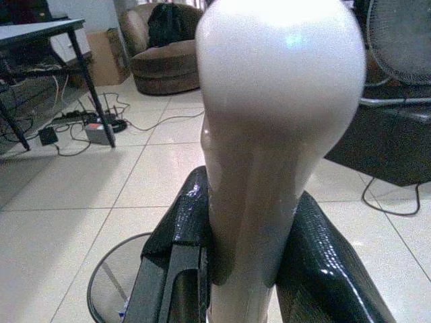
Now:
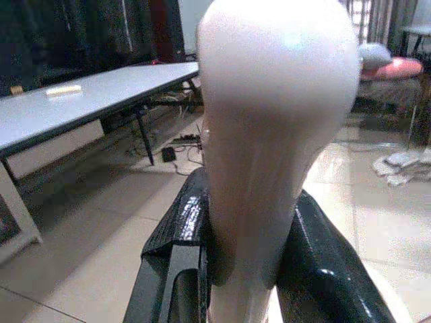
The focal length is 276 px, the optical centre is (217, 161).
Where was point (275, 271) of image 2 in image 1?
on the gripper
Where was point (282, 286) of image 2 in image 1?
on the gripper
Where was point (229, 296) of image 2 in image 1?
on the gripper
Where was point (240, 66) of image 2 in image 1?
moved
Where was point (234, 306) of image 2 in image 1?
on the gripper
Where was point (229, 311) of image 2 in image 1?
on the gripper
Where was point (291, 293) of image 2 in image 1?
on the gripper
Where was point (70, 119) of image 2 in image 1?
out of view
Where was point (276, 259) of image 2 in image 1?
on the gripper
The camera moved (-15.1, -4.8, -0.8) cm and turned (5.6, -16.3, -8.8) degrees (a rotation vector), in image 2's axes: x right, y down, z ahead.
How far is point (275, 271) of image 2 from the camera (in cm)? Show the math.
Same point in image 1: it moves with the camera, so can't triangulate
Depth by eye ≈ 6.9 cm
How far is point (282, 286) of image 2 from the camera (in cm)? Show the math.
Same point in image 1: it moves with the camera, so can't triangulate
Depth by eye ≈ 7.0 cm
